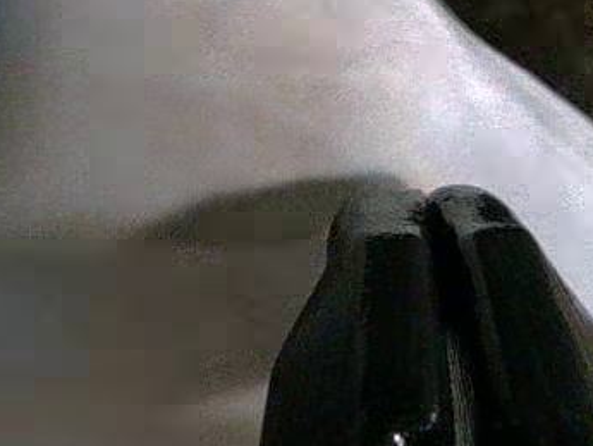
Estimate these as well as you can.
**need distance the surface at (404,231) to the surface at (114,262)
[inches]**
1.9 inches

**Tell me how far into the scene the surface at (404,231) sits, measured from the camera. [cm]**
Somewhere near 8.0 centimeters.

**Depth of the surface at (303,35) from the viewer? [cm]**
It's roughly 10.2 centimeters from the lens.

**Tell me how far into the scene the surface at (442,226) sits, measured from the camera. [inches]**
Roughly 3.4 inches from the viewpoint.

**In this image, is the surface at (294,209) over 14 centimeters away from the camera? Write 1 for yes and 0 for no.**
0

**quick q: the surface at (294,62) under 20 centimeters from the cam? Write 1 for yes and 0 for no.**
1

